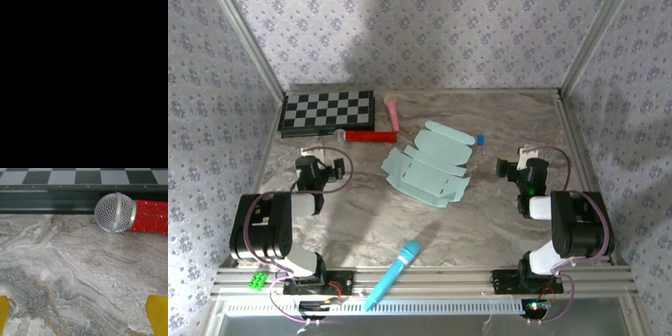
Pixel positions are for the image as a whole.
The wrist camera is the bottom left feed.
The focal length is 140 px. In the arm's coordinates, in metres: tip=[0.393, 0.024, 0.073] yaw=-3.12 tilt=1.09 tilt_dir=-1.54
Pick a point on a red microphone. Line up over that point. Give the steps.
Red microphone: at (157, 217)
Spot straight below the gripper: (77, 320)
Error right in the picture ≈ 0.097 m
Error up in the picture ≈ 0.106 m
Picture right, in the arm's axes = (cos(yaw), sin(yaw)) = (cos(-3.12), sin(-3.12)) = (-1.000, -0.022)
Picture up, in the arm's axes = (-sin(yaw), cos(yaw)) = (0.022, -1.000)
Move = error right × picture right + error up × picture up = 0.097 × (-1.000, -0.022) + 0.106 × (0.022, -1.000) = (-0.095, -0.108) m
Target = tip + move = (0.393, 0.024) + (-0.095, -0.108) = (0.298, -0.084) m
Distance to move = √((-0.095)² + (-0.108)²) = 0.144 m
Lined up before moving (within 0.02 m)? 0.144 ≥ 0.02, so no
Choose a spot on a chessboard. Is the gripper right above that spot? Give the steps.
Chessboard: at (66, 175)
Spot straight below the gripper: (77, 320)
Error right in the picture ≈ -0.017 m
Error up in the picture ≈ 0.199 m
Picture right, in the arm's axes = (cos(yaw), sin(yaw)) = (cos(-3.12), sin(-3.12)) = (-1.000, -0.022)
Picture up, in the arm's axes = (-sin(yaw), cos(yaw)) = (0.022, -1.000)
Move = error right × picture right + error up × picture up = -0.017 × (-1.000, -0.022) + 0.199 × (0.022, -1.000) = (0.021, -0.199) m
Target = tip + move = (0.393, 0.024) + (0.021, -0.199) = (0.414, -0.175) m
Distance to move = √(0.021² + (-0.199)²) = 0.200 m
Lined up (within 0.02 m)? 0.200 ≥ 0.02, so no
